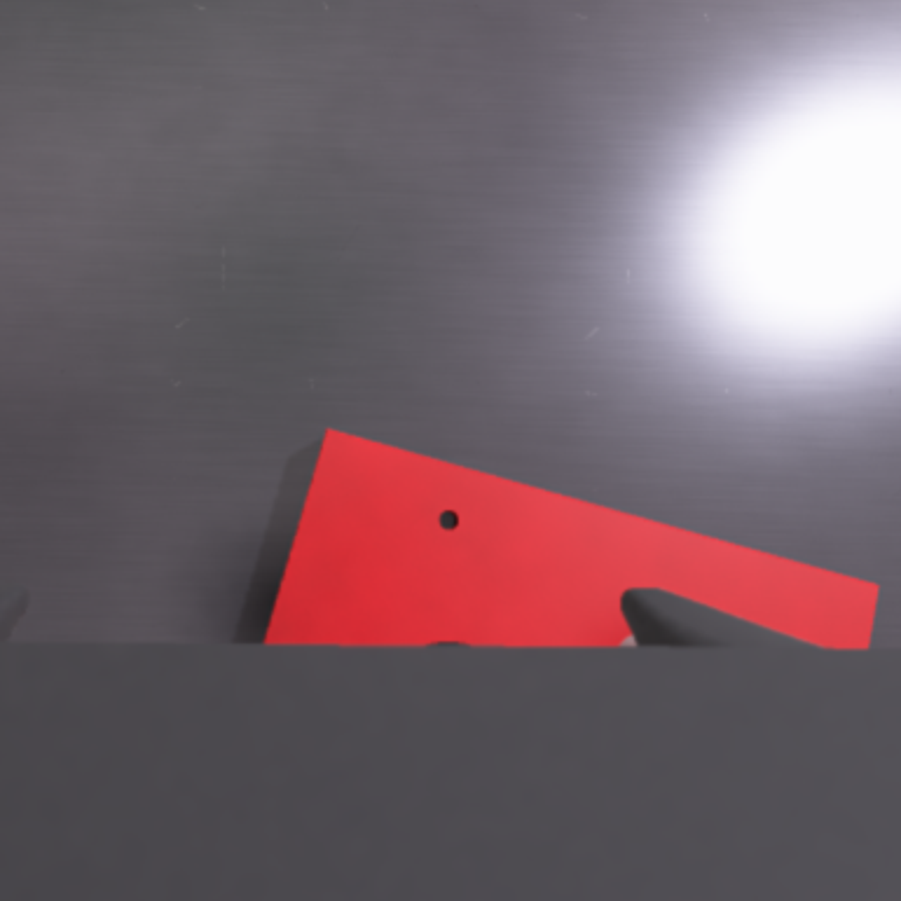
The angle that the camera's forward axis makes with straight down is 8°.
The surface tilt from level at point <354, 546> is 0°.
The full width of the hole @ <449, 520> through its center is 7 mm.
